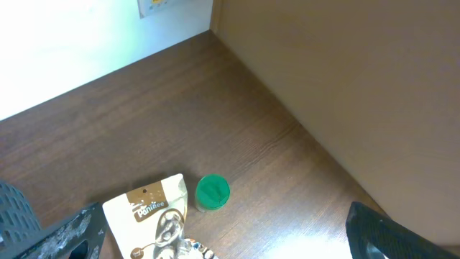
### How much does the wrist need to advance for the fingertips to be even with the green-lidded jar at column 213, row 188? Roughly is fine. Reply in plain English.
To be level with the green-lidded jar at column 213, row 188, the gripper must still advance 11 in.

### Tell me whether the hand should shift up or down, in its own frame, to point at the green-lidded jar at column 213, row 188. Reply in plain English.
To aim directly at the green-lidded jar at column 213, row 188, the end effector must shift, in its own frame, down.

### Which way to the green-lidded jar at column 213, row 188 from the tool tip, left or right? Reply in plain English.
Measured against the claw, the green-lidded jar at column 213, row 188 lies left.

